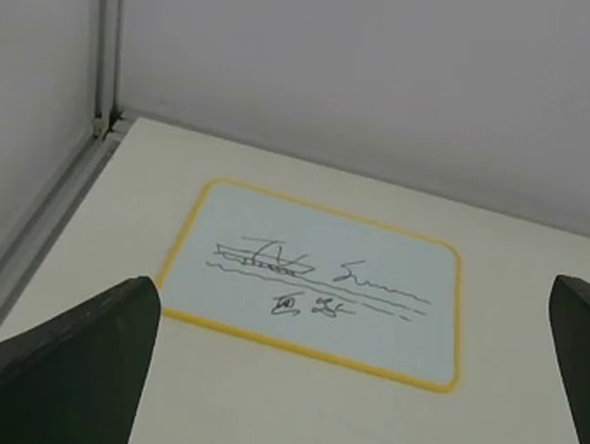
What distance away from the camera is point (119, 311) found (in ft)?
0.432

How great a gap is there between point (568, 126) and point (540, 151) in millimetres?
45

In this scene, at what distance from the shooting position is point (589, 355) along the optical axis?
122 mm

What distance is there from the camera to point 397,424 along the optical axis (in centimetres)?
58.3

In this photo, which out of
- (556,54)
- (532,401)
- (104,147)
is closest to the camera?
(532,401)

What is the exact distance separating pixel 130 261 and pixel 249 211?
0.149 metres

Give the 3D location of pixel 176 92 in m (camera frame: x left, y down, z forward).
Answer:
(0.145, -0.160, 0.852)

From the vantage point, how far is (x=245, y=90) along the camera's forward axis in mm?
834

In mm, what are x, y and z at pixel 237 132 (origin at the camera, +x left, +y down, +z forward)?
(72, -114, 870)

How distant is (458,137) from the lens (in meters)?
0.823

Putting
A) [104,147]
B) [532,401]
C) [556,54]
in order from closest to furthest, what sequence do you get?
1. [532,401]
2. [556,54]
3. [104,147]

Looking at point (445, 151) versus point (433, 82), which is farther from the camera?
point (445, 151)

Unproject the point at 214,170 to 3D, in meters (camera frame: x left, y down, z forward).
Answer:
(0.093, -0.061, 0.806)

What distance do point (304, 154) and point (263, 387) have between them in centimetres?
37.0

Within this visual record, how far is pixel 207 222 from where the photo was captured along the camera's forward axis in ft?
2.405

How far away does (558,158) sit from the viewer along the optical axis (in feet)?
2.681

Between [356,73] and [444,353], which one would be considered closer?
[444,353]

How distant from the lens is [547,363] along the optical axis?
2.203 feet

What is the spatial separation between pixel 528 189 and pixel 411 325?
0.969ft

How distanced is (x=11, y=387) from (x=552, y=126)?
795 millimetres

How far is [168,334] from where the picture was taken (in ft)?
2.004

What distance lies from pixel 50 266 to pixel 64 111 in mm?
211

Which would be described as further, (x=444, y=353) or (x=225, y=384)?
(x=444, y=353)
